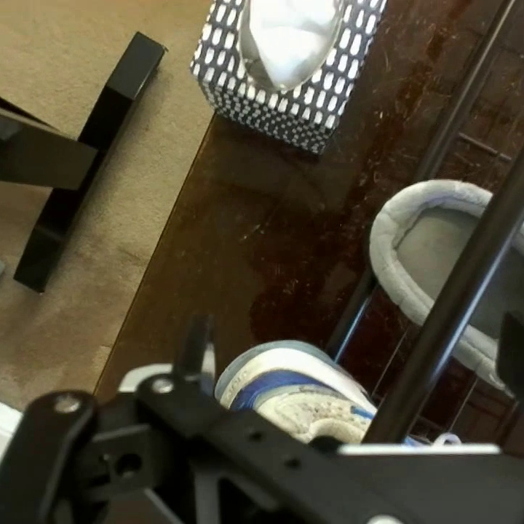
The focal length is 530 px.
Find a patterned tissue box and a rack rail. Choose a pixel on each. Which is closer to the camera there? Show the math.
Patterned tissue box: pixel (291, 108), depth ≈ 37.5 cm
Rack rail: pixel (511, 204), depth ≈ 19.1 cm
Compare the depths: 19.1 < 37.5
Answer: rack rail
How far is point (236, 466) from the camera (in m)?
0.085
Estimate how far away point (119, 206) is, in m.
1.311
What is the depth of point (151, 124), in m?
1.282
